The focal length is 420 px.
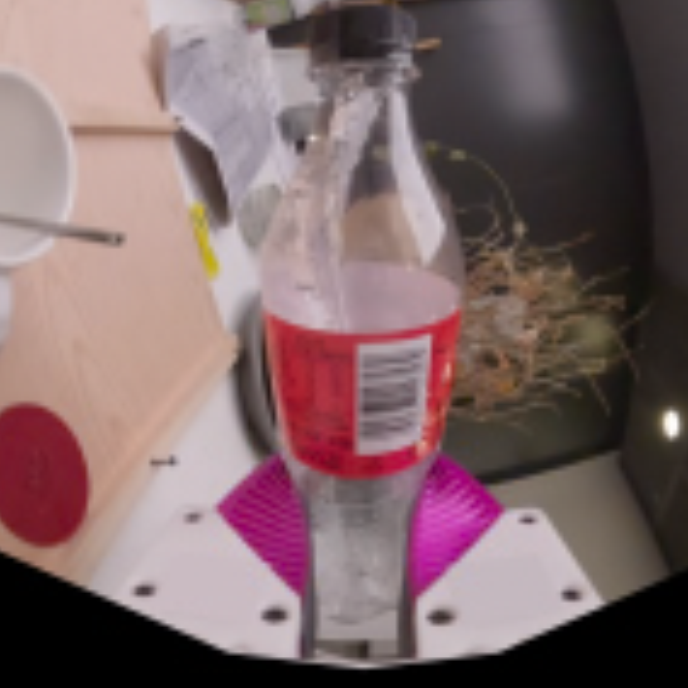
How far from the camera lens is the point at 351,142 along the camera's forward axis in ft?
0.26

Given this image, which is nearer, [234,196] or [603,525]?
[234,196]

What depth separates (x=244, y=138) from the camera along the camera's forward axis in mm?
588

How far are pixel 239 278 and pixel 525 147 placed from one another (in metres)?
2.31

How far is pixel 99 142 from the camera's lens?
11.16 inches

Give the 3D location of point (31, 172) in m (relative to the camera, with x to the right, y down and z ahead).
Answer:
(-0.157, -0.077, 0.152)

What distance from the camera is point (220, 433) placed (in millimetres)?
440

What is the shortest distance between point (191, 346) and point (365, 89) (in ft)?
1.23

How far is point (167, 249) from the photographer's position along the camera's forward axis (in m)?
0.39

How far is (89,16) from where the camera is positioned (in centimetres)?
24.0

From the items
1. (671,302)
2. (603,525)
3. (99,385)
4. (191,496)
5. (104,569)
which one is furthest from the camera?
(603,525)

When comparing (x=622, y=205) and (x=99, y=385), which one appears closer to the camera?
(x=99, y=385)

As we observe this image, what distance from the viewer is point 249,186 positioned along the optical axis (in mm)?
590

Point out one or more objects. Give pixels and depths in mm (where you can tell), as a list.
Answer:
- red round lid [36,472]: 191 mm
- counter [41,60]: 196 mm
- water bottle [356,288]

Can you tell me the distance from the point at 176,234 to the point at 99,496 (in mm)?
274

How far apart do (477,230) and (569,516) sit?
9.103 ft

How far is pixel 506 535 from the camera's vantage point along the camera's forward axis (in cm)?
8.9

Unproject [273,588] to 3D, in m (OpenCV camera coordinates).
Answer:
(-0.015, 0.050, 0.074)
